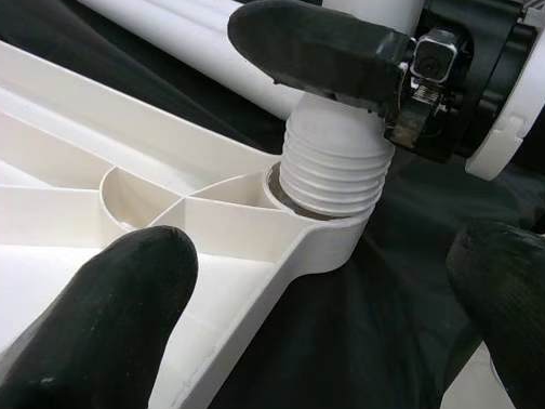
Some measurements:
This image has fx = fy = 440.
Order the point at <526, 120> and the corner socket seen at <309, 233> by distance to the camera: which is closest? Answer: the point at <526, 120>
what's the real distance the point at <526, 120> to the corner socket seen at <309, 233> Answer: 10.1 cm
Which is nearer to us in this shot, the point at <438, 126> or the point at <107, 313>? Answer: the point at <107, 313>
